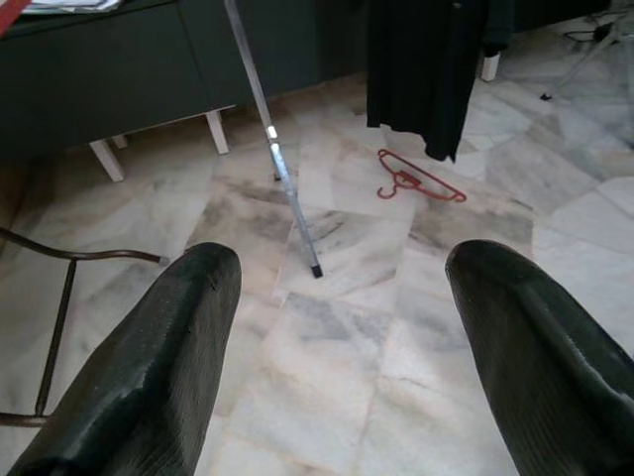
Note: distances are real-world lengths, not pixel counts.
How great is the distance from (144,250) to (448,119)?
35.31 inches

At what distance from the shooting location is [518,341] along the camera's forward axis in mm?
70

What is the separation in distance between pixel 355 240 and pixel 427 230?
19.6 cm

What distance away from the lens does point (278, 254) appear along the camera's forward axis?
108.1 centimetres

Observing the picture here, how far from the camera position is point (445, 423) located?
2.443ft

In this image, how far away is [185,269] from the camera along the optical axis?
8.1 centimetres

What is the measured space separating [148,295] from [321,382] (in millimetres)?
808

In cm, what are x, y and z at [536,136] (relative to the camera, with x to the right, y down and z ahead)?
(71.3, -32.6, 131.2)

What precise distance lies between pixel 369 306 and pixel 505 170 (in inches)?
25.30

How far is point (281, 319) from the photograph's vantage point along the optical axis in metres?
0.937

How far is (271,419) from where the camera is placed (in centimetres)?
78.6

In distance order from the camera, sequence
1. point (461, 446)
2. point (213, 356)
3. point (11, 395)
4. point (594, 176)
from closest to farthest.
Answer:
point (213, 356)
point (461, 446)
point (11, 395)
point (594, 176)

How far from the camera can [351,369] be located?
0.837 metres

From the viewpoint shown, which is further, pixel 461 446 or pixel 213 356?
pixel 461 446

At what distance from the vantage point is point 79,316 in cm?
100.2

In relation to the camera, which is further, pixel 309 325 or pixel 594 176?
pixel 594 176

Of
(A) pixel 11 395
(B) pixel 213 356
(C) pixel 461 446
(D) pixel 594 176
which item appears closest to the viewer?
(B) pixel 213 356

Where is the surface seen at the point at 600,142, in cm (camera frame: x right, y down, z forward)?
(88.6, -29.3, 125.4)

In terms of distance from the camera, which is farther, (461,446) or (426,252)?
(426,252)

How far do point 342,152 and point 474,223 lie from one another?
514mm

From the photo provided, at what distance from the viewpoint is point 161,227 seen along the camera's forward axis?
121.0 cm

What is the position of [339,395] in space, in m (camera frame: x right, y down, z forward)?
(0.038, 0.323, 0.804)

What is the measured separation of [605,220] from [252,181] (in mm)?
1016
